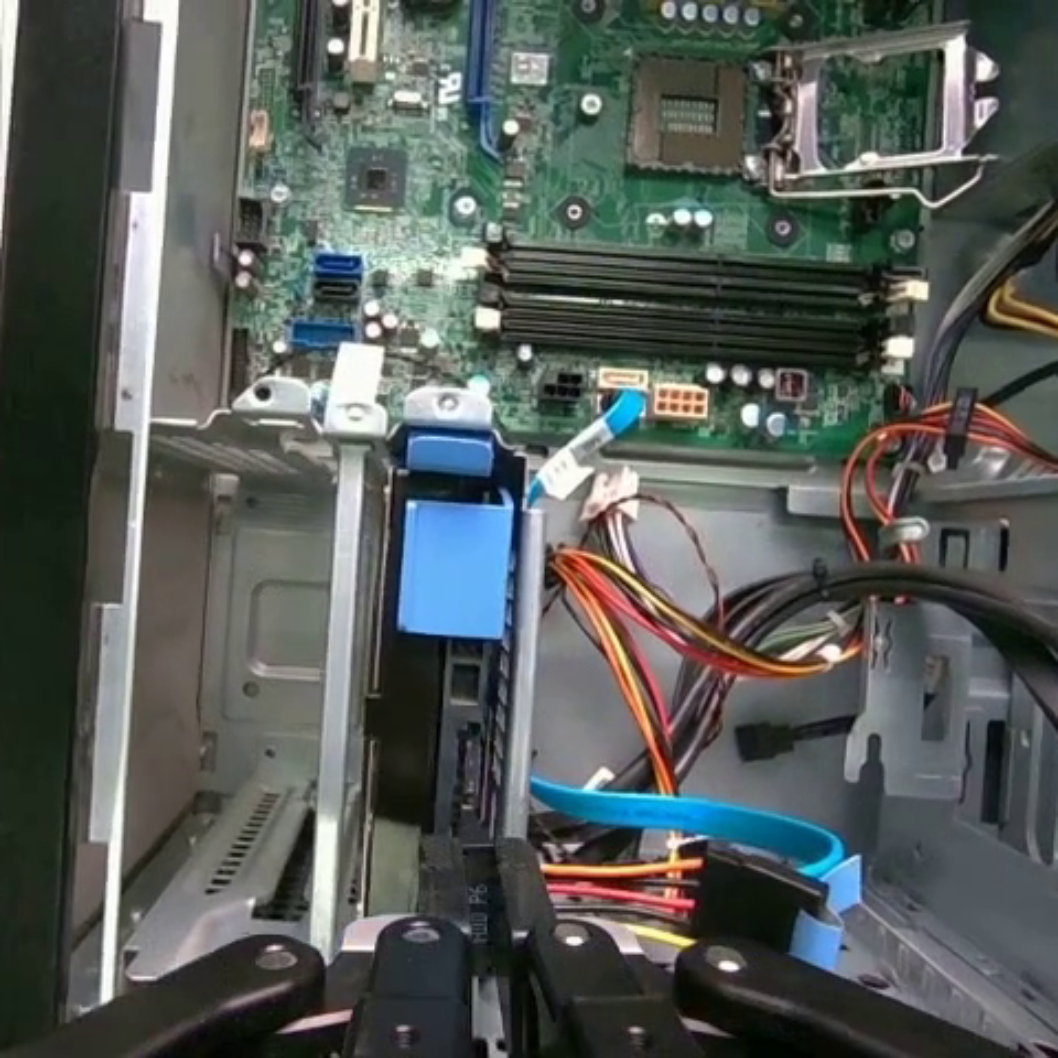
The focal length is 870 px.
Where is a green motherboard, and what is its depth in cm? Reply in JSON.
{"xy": [389, 164], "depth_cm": 30.7}
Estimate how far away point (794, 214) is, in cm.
30.9
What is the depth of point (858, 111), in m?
0.307
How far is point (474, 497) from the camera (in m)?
0.175
